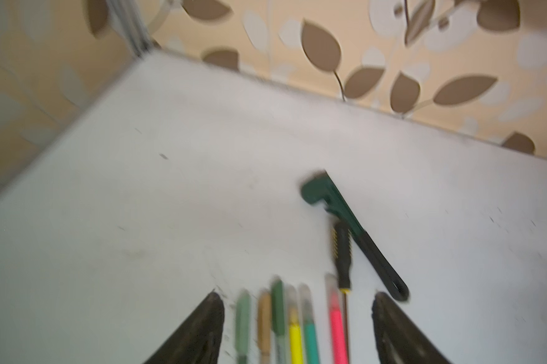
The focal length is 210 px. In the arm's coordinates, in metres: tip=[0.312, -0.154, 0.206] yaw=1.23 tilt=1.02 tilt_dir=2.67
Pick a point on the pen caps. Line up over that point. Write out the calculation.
Pen caps: pixel (277, 303)
Where the gripper would land: (264, 317)
Gap right in the picture ≈ 0.016 m
Gap up in the picture ≈ 0.013 m
Picture right, in the arm's axes = (cos(yaw), sin(yaw)) = (cos(1.23), sin(1.23)) = (0.334, 0.942)
Picture up, in the arm's axes = (-sin(yaw), cos(yaw)) = (-0.942, 0.334)
Move = gap right × picture right + gap up × picture up = 0.016 × (0.334, 0.942) + 0.013 × (-0.942, 0.334) = (-0.007, 0.019) m
Goal = tip + move = (0.312, -0.154) + (-0.007, 0.019) = (0.305, -0.135) m
Length of the move = √((-0.007)² + 0.019²) = 0.02025 m
Lined up to begin with (within 0.02 m)? 0.02025 ≥ 0.02, so no
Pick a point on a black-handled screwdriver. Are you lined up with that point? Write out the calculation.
Black-handled screwdriver: pixel (341, 258)
Where the gripper would land: (264, 317)
Gap right in the picture ≈ 0.100 m
Gap up in the picture ≈ 0.064 m
Picture right, in the arm's axes = (cos(yaw), sin(yaw)) = (cos(1.23), sin(1.23)) = (0.334, 0.942)
Picture up, in the arm's axes = (-sin(yaw), cos(yaw)) = (-0.942, 0.334)
Move = gap right × picture right + gap up × picture up = 0.100 × (0.334, 0.942) + 0.064 × (-0.942, 0.334) = (-0.027, 0.116) m
Goal = tip + move = (0.312, -0.154) + (-0.027, 0.116) = (0.285, -0.038) m
Length of the move = √((-0.027)² + 0.116²) = 0.119 m
Lined up (within 0.02 m)? 0.119 ≥ 0.02, so no
